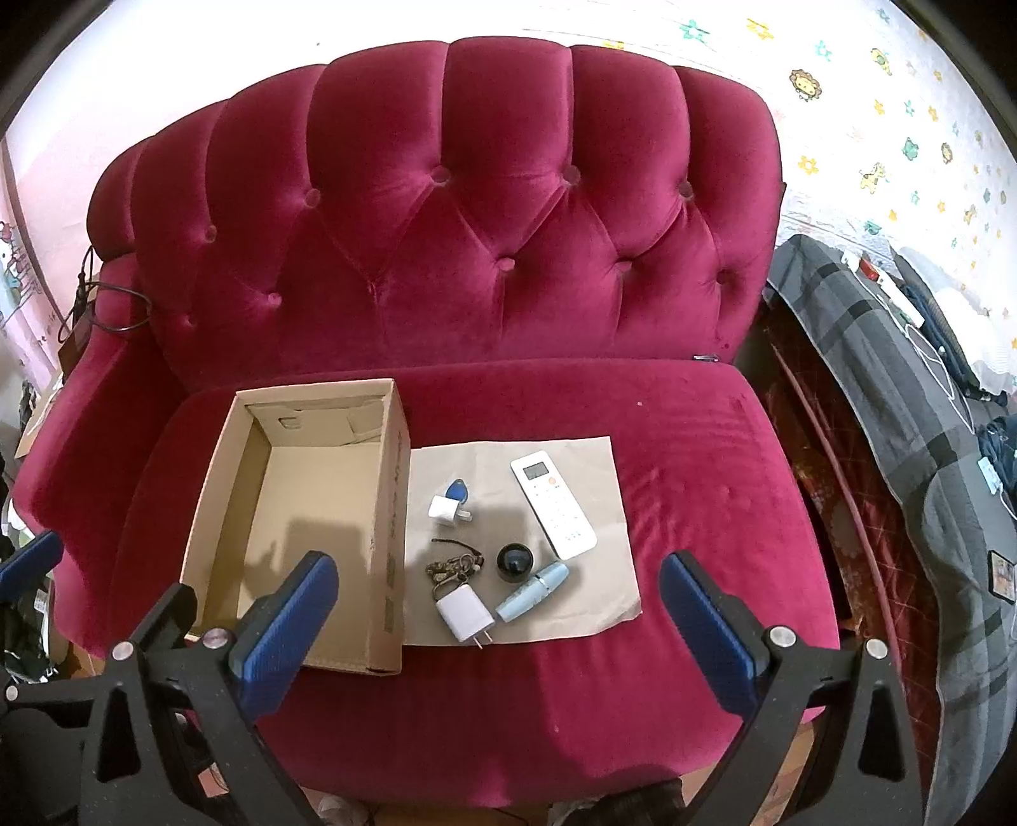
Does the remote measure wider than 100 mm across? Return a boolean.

false

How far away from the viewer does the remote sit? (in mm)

roughly 438 mm

